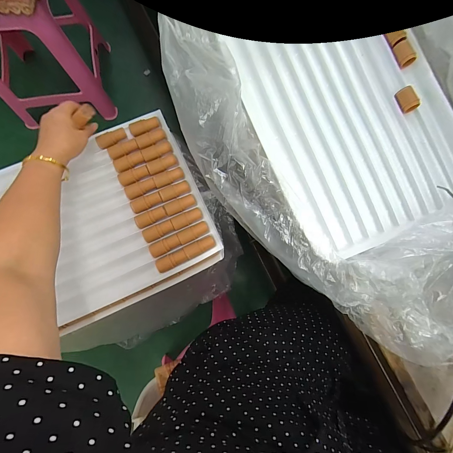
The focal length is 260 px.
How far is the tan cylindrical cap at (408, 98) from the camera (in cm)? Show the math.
Endpoints: (400, 89), (413, 111)
True size ≈ 4.0 cm
Apparent size = sqrt((413 - 400)^2 + (111 - 89)^2) = 26 px
Distance from the camera = focal length * true size / apparent size = 260 * 4.0 / 26 = 40.0 cm
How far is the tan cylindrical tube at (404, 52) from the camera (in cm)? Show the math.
Endpoints: (398, 42), (410, 65)
True size ≈ 4.2 cm
Apparent size = sqrt((410 - 398)^2 + (65 - 42)^2) = 26 px
Distance from the camera = focal length * true size / apparent size = 260 * 4.2 / 26 = 42.0 cm
